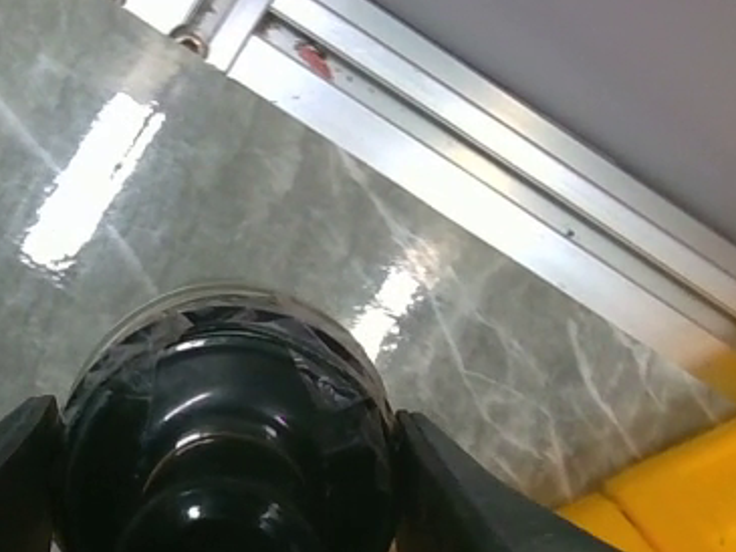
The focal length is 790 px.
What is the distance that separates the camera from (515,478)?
0.785ft

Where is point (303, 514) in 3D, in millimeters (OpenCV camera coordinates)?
(-9, 32, 102)

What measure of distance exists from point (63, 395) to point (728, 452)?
0.182m

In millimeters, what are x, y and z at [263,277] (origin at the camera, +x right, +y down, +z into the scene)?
(-31, 0, 229)

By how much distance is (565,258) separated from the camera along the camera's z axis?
0.865 feet

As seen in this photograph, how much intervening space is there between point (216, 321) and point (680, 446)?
153 mm

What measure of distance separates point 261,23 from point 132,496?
17.9cm

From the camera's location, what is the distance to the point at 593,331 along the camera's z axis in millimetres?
245

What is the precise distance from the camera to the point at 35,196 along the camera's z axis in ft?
0.716

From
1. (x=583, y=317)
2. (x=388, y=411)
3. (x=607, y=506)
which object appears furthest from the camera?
(x=583, y=317)

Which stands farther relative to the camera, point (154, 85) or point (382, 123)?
point (382, 123)

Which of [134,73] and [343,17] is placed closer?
[134,73]

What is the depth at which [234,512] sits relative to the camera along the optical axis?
0.096m

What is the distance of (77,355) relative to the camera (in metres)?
0.220

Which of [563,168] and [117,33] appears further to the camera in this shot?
[563,168]

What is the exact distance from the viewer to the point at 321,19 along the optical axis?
0.255m

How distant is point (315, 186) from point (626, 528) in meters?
0.124

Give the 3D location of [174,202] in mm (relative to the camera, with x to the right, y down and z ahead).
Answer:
(-56, -21, 225)

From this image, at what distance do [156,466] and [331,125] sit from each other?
161mm

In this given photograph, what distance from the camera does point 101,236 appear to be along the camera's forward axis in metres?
0.221

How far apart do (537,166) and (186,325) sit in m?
0.170

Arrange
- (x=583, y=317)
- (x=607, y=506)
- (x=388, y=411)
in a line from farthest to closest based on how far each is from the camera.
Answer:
(x=583, y=317) → (x=607, y=506) → (x=388, y=411)

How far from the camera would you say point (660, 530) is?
0.202 metres
